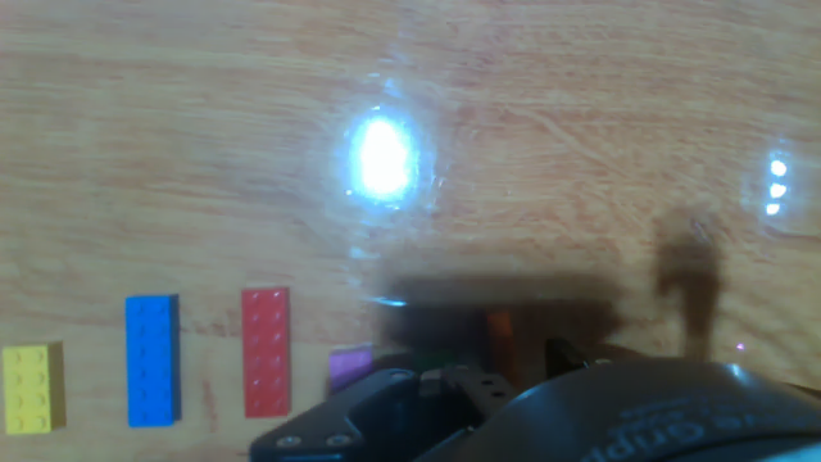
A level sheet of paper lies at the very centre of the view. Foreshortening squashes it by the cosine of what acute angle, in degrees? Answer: 2
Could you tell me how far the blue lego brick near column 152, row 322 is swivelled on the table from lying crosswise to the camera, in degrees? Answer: 89
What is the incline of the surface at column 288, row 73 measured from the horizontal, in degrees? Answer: 0
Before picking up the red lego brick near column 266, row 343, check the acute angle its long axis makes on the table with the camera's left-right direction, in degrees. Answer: 90
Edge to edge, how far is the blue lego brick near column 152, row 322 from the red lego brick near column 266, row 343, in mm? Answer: 24
